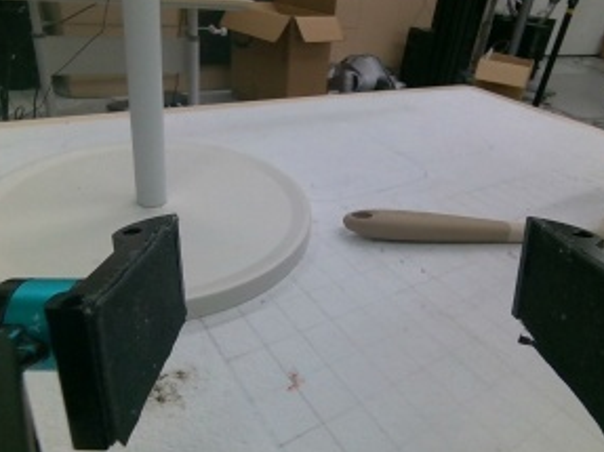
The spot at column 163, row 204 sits 11.6 in from the camera.
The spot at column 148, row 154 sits 10.7 in from the camera.
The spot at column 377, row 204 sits 13.7 in from the camera.
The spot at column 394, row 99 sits 24.4 in from the camera.
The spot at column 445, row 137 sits 19.8 in from the camera.
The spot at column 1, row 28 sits 84.1 in from the camera.
